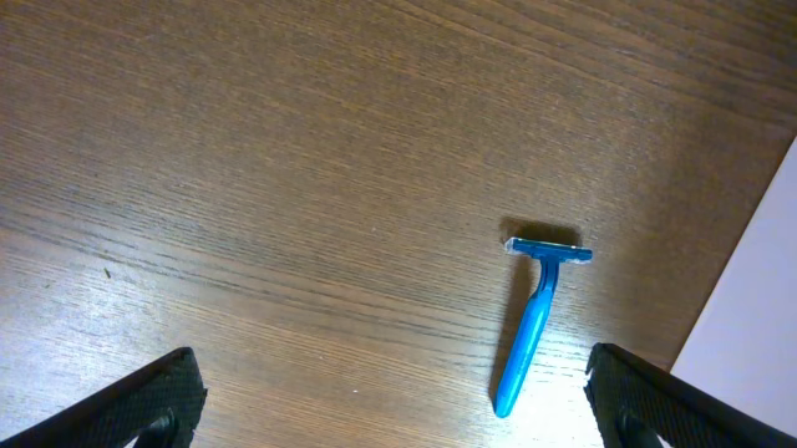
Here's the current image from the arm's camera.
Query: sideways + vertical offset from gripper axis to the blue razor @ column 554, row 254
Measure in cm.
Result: 8.0 cm to the right and 3.1 cm down
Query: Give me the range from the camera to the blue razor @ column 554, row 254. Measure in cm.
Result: ~20.5 cm
